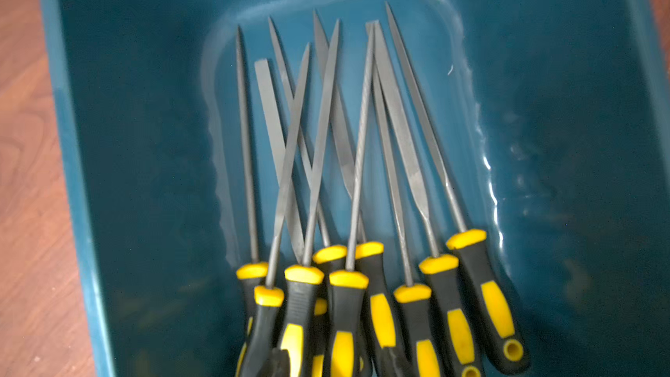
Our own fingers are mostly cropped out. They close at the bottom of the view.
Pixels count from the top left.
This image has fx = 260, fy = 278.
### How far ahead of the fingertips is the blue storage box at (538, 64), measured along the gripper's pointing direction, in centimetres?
5.3 cm along the approach axis.

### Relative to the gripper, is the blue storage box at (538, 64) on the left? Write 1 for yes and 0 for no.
0

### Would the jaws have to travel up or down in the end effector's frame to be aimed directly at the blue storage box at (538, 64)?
Go up.

